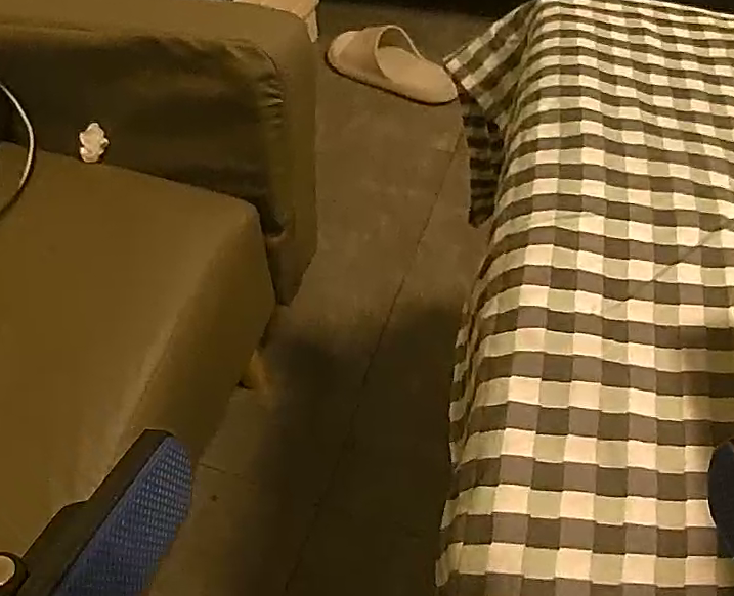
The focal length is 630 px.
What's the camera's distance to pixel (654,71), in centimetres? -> 29.5cm
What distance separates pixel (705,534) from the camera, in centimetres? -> 16.5cm
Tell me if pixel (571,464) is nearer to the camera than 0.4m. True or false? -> true
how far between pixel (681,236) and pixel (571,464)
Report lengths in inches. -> 4.3in
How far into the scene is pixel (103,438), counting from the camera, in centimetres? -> 43.4cm
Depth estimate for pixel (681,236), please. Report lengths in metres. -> 0.229m
